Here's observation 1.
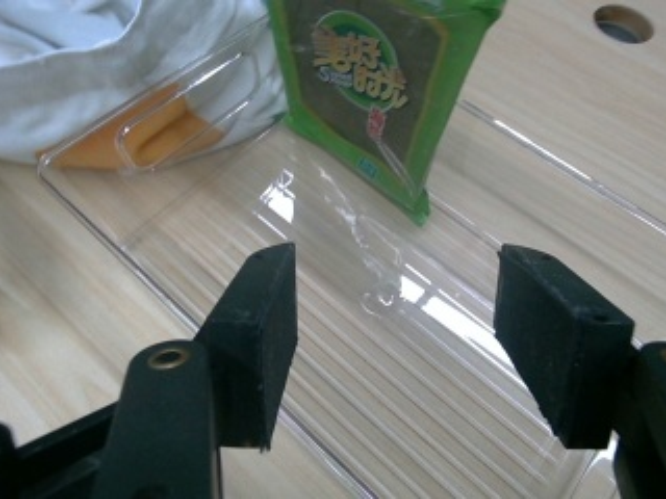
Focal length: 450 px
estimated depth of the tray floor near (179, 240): 0.263 metres
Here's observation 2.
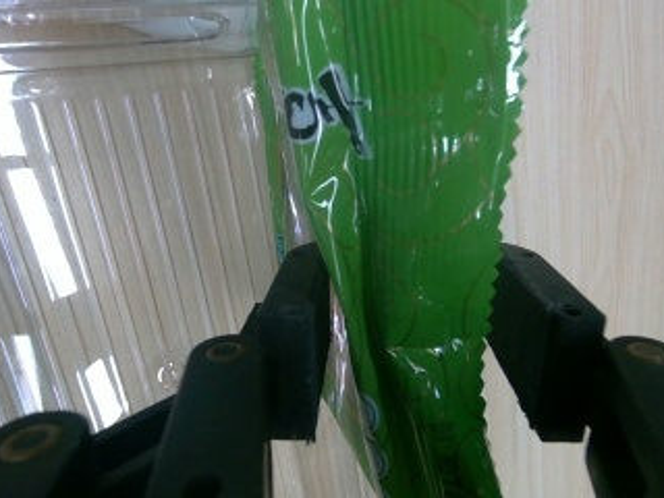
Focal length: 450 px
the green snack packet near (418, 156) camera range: 0.050 metres
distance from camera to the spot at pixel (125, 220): 0.189 metres
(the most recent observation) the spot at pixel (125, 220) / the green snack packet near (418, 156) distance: 0.167 metres
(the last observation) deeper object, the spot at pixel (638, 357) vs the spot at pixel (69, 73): The spot at pixel (69, 73)
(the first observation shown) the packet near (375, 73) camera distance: 0.204 metres
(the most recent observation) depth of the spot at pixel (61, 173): 0.179 metres
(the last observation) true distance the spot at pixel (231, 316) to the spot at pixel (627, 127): 0.233 metres
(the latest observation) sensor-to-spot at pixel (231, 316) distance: 0.208 metres
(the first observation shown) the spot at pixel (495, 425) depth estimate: 0.215 metres
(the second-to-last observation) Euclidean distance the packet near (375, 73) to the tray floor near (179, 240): 0.142 metres
